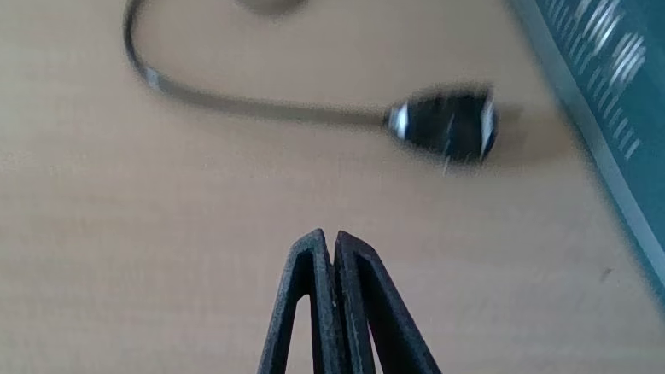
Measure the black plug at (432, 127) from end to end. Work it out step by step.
Actual span ≈ 4.4 cm
Edge pixels: (390, 130), (497, 123)
Span in pixels = sqrt((497 - 390)^2 + (130 - 123)^2) = 107 px
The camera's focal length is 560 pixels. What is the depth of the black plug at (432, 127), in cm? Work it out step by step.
Distance = focal length * actual span / span in pixels = 560 * 4.4 / 107 = 23.0 cm
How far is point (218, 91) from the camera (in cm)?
25.9
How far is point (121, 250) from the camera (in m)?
0.225
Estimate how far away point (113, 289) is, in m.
0.218
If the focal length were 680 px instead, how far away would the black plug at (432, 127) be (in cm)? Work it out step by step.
Distance = focal length * actual span / span in pixels = 680 * 4.4 / 107 = 28.0 cm
